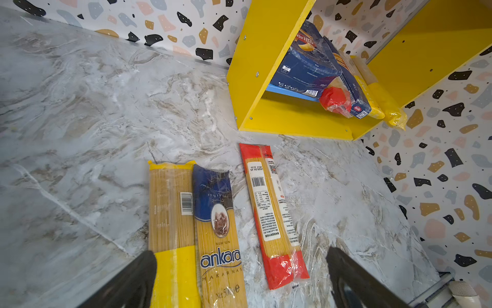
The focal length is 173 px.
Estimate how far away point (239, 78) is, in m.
0.462
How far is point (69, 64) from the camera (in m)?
0.366
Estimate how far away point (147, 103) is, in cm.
39.5
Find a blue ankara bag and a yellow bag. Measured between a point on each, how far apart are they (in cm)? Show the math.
Blue ankara bag: at (218, 240), depth ~ 29.2 cm
Yellow bag: at (171, 213), depth ~ 28.4 cm
Offset in the image plane ~ 8.9 cm
Depth offset = 29.2 - 28.4 = 0.8 cm
Distance = sqrt(offset in the image plane**2 + depth offset**2) = sqrt(8.9**2 + 0.8**2) = 8.9 cm
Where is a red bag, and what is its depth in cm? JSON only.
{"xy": [272, 213], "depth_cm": 36.3}
